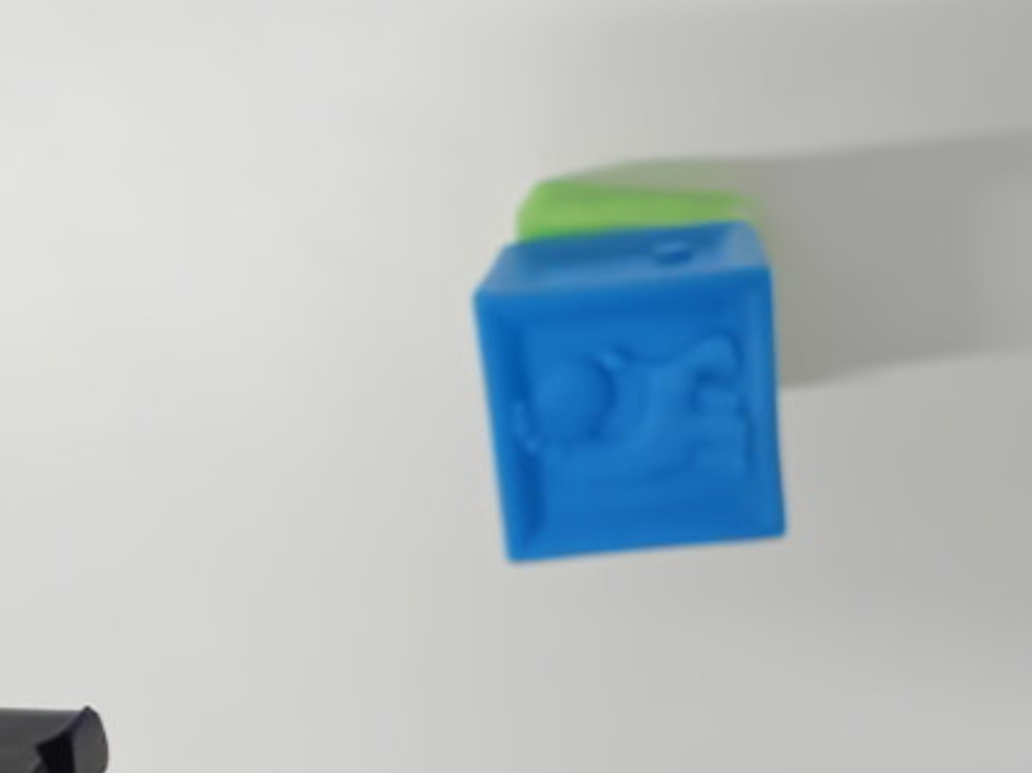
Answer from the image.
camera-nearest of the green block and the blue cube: the blue cube
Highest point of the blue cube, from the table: 10.3cm
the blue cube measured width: 5.2cm
